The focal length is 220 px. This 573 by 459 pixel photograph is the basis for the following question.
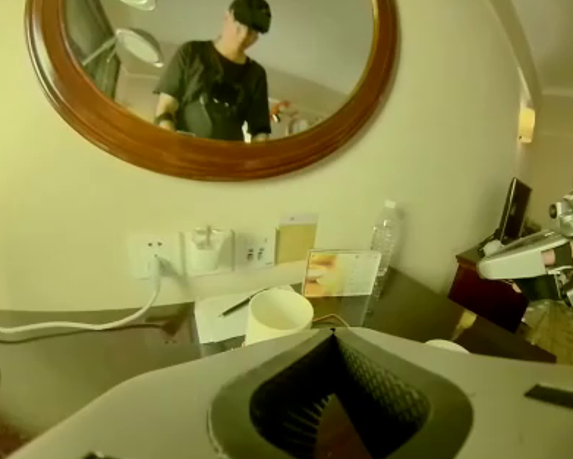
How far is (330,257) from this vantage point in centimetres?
46.3

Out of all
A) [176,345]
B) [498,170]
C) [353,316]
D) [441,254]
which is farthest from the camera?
[498,170]

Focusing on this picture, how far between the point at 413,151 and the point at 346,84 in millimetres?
338

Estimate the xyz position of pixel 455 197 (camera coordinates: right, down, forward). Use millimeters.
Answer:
(766, -143, 820)

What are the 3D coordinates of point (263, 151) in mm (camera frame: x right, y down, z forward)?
(-46, -142, 395)

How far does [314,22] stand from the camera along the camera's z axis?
353 mm

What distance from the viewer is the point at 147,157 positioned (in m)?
0.316

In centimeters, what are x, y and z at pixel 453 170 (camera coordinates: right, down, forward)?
(70.7, -24.9, 75.3)

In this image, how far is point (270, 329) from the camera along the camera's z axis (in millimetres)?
242

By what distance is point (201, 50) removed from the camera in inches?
12.01

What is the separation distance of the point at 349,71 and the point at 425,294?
60.2 centimetres

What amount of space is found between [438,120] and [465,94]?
0.289 m

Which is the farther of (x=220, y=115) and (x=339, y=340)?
(x=220, y=115)

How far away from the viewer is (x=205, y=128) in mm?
348

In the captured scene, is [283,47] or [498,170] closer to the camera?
[283,47]

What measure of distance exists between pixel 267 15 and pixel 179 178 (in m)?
0.346

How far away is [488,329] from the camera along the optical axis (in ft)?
1.151

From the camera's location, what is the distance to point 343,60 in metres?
0.409

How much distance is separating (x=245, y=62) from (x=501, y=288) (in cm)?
134.5

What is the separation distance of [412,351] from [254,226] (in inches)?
15.93

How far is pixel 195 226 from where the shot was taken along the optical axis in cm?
40.7

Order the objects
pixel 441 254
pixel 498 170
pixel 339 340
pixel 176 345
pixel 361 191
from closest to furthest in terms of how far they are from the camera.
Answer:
pixel 339 340 < pixel 176 345 < pixel 361 191 < pixel 441 254 < pixel 498 170

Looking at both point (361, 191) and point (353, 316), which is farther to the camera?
point (361, 191)
